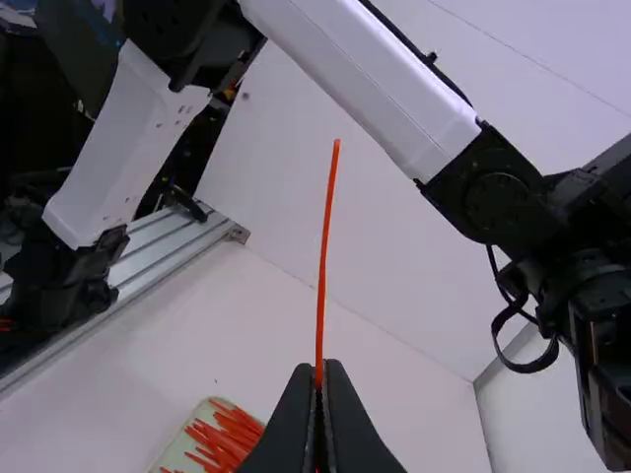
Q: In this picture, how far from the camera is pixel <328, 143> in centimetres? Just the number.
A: 77.5
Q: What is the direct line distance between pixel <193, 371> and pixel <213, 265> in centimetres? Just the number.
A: 26.8
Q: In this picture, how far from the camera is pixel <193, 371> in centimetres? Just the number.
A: 54.4
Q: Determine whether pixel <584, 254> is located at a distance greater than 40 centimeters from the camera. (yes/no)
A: no
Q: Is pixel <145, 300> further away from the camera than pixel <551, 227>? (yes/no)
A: yes
